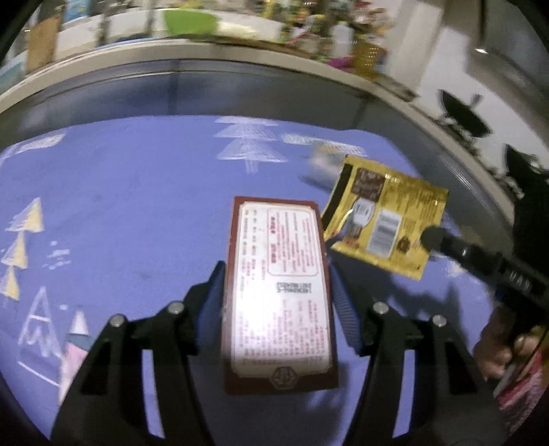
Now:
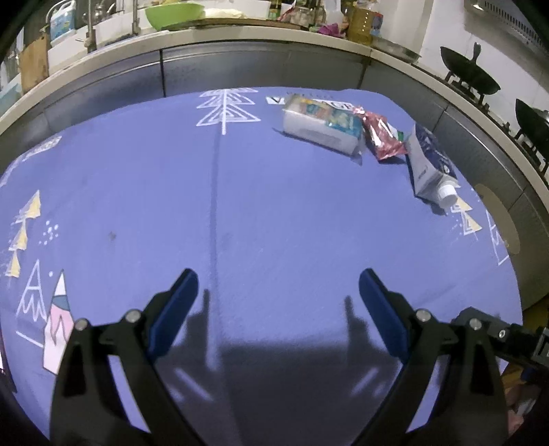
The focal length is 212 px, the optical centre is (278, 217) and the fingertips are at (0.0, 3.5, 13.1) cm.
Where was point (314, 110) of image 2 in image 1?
[337, 162]
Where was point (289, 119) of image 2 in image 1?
[317, 170]
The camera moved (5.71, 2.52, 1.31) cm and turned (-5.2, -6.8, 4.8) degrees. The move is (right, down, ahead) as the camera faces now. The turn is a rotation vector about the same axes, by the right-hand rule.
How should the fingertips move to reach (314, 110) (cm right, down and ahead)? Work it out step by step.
In image 1: (337, 162)
Lens distortion: significant, but it mostly cancels in the depth
Without the rotation = (337, 162) rotated by (5.2, 6.8, -4.8) degrees = (361, 132)
Disparity in x = 361 - 314 = 47 px
Pixels from centre = 361 - 278 = 83 px
Depth = (focal length * move right - pixels from centre * move ahead) / disparity = (212 * 5.71 - 83 * 1.31) / 47 = (1210.52 - 108.73) / 47 = 1101.79 / 47 = 23.4 cm
Right of the camera ~ 4.5 cm
Down from the camera ~ -13.1 cm
From the fingertips = (right, down, depth) - fingertips = (4.5, -13.1, 23.4) - (0.0, 3.5, 13.1) = (4.5, -16.6, 10.3) cm
Would the fingertips close on that exact spot? no
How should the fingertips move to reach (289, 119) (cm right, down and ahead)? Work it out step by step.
In image 1: (317, 170)
Lens distortion: small
Without the rotation = (317, 170) rotated by (5.2, 6.8, -4.8) degrees = (340, 143)
Disparity in x = 340 - 289 = 51 px
Pixels from centre = 340 - 278 = 62 px
Depth = (focal length * move right - pixels from centre * move ahead) / disparity = (212 * 5.71 - 62 * 1.31) / 51 = (1210.52 - 81.22) / 51 = 1129.3 / 51 = 22.1 cm
Right of the camera ~ 1.3 cm
Down from the camera ~ -11.1 cm
From the fingertips = (right, down, depth) - fingertips = (1.3, -11.1, 22.1) - (0.0, 3.5, 13.1) = (1.3, -14.6, 9.0) cm
Would the fingertips close on that exact spot? no
